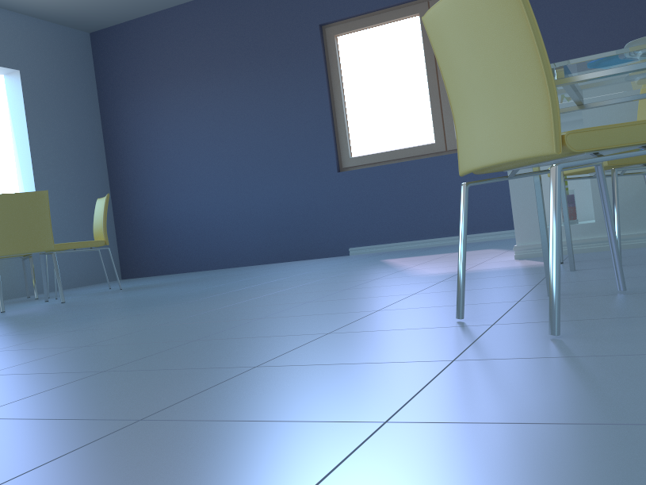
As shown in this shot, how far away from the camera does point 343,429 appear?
2.85 ft

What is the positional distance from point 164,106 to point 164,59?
1.44 ft

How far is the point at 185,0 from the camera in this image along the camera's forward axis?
254 inches

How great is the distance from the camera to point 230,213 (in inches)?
254

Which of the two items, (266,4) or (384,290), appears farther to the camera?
(266,4)

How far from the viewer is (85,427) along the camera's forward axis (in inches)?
40.8

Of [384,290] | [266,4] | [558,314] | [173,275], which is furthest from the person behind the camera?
[173,275]

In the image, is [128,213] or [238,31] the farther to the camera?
[128,213]

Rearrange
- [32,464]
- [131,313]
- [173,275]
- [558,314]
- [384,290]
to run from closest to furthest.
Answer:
[32,464], [558,314], [384,290], [131,313], [173,275]

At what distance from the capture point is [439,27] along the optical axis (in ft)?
5.02

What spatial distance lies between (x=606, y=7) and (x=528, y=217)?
2620 mm

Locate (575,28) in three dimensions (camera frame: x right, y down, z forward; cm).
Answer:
(183, -155, 517)

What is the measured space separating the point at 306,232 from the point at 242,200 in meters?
0.70

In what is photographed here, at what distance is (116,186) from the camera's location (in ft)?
22.9

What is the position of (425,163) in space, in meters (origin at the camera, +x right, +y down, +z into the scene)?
(0.82, -0.64, 5.69)

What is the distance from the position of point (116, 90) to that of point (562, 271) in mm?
5521

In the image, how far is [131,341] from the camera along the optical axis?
1.98m

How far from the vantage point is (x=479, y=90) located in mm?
1472

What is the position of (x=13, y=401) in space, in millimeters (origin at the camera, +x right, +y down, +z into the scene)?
(-584, 300, 1305)

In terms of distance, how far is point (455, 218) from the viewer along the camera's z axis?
18.4 feet

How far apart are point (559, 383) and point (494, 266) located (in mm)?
2118

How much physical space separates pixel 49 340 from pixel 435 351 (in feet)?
4.87

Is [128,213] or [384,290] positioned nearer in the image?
[384,290]
